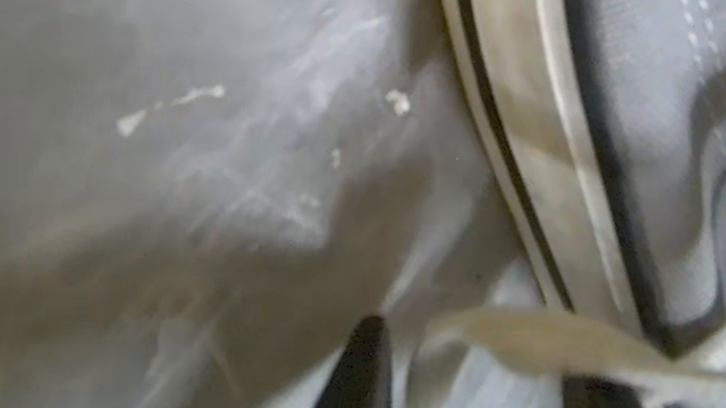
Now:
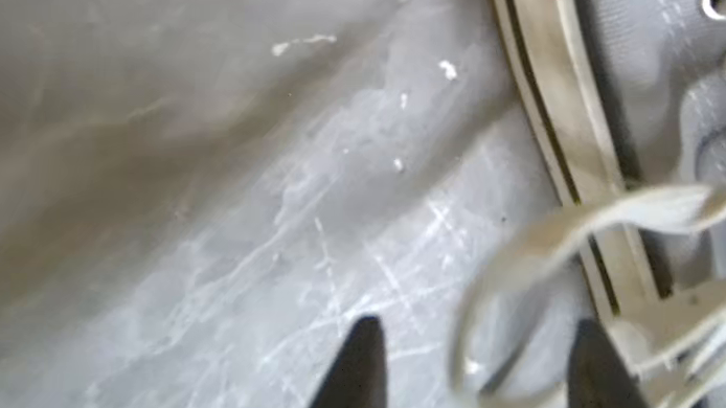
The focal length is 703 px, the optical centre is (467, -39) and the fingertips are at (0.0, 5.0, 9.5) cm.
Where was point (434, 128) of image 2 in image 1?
[379, 185]
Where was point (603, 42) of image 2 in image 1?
[607, 91]
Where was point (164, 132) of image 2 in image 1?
out of view
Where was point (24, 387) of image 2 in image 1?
out of view
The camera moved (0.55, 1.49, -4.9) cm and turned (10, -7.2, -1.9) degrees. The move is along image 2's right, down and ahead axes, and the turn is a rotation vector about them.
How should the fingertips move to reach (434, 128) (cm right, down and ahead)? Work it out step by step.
Match in image 1: (379, 185)
Lens distortion: small
Without the rotation = (379, 185) rotated by (-10, 7.2, 1.9) degrees = (455, 325)
Parallax in y = 325 - 128 = 197 px
Pixels from centre = 325 - (-39) = 364 px
Depth = (focal length × move down - pixels from centre × move ahead) / parallax = (703 × 1.49 - 364 × (-4.9)) / 197 = (1047.47 - (-1783.6)) / 197 = 2831.07 / 197 = 14.4 cm
Right of the camera ≈ -0.7 cm
Down from the camera ≈ 3.2 cm
From the fingertips = (right, down, depth) - fingertips = (-0.7, 3.2, 14.4) - (0.0, 5.0, 9.5) = (-0.7, -1.8, 4.9) cm
Between the fingers? no
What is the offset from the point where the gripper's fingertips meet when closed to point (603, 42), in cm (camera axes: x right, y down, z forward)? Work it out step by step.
Match in image 1: (607, 91)
Lens distortion: small
Without the rotation = (607, 91) rotated by (-10, 7.2, 1.9) degrees = (705, 237)
Parallax in y = 237 - 42 = 195 px
Pixels from centre = 237 - (-39) = 276 px
Depth = (focal length × move down - pixels from centre × move ahead) / parallax = (703 × 1.49 - 276 × (-4.9)) / 195 = (1047.47 - (-1352.4)) / 195 = 2399.87 / 195 = 12.3 cm
Right of the camera = (x - centre x) × depth / focal length = (603 - 467) × 12.3 / 703 = 2.4 cm
Down from the camera = (y - centre y) × depth / focal length = (42 - (-39)) × 12.3 / 703 = 1.4 cm
From the fingertips = (right, down, depth) - fingertips = (2.4, 1.4, 12.3) - (0.0, 5.0, 9.5) = (2.4, -3.6, 2.8) cm
Between the fingers? no
